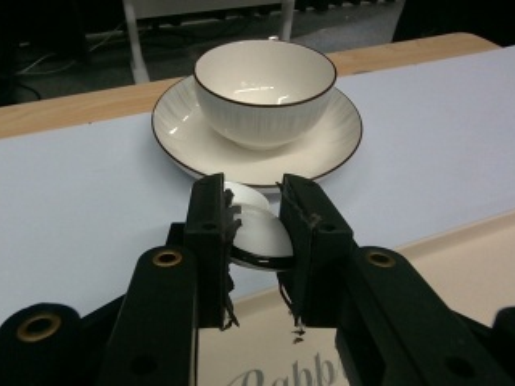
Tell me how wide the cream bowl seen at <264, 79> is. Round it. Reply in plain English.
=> About 10 centimetres, judging by the image.
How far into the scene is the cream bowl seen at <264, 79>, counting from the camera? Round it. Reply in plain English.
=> 33 centimetres, roughly.
